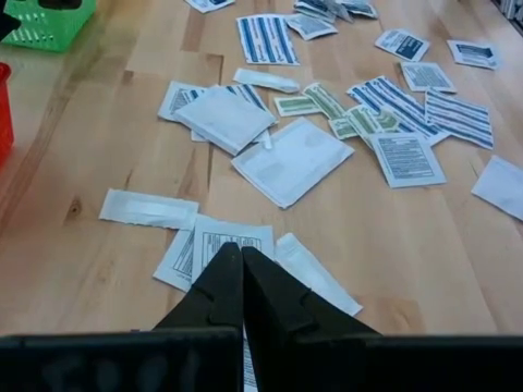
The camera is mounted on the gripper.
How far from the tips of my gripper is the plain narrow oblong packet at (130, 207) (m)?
approximately 0.135 m
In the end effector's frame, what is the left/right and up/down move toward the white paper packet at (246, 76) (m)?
right: 0.021 m / up: 0.050 m
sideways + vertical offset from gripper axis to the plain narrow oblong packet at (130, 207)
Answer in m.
left: 0.064 m / down: 0.028 m
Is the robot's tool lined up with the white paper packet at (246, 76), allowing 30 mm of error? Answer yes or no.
no
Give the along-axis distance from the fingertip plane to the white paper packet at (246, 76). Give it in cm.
approximately 24.7 cm
